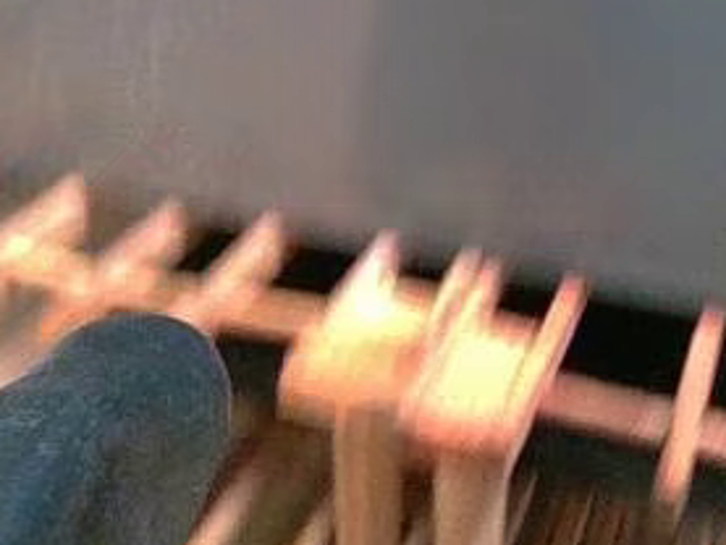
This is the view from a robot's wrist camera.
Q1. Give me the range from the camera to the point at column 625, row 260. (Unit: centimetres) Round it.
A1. 34 cm

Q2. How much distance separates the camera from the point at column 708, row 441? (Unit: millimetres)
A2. 290 mm

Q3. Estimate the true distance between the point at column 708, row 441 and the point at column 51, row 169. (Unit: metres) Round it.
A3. 0.26 m

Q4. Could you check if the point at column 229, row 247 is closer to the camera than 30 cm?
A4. no

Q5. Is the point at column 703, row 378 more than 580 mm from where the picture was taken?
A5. no

